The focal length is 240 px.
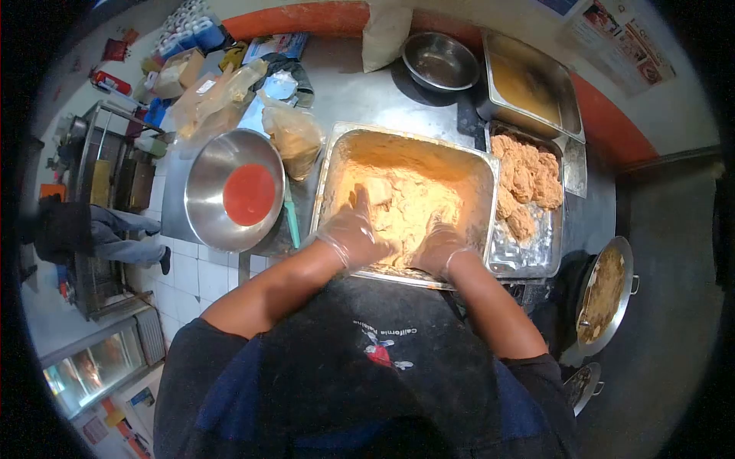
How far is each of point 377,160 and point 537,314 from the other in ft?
2.705

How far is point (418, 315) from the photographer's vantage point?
11.19 inches

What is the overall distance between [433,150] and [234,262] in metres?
1.406

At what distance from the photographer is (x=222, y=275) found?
1.324 meters

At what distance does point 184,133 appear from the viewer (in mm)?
454

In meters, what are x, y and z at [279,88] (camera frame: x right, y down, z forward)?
(-0.226, -0.339, 0.449)

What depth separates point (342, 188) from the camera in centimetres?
49.5

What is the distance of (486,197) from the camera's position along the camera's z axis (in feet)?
1.369

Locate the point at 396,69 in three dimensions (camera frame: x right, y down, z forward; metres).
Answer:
(0.060, -0.434, 0.518)

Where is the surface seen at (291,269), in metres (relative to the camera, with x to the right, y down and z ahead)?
(-0.109, 0.052, 0.293)

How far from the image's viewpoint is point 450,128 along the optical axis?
20.98 inches

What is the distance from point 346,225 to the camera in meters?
0.370

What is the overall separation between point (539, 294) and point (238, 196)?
40.55 inches

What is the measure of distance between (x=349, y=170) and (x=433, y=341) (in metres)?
0.394

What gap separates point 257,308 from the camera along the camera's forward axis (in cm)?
26.3

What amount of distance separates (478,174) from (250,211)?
0.514 m

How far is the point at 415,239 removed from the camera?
45.0 centimetres

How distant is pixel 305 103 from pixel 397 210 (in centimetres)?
35.8
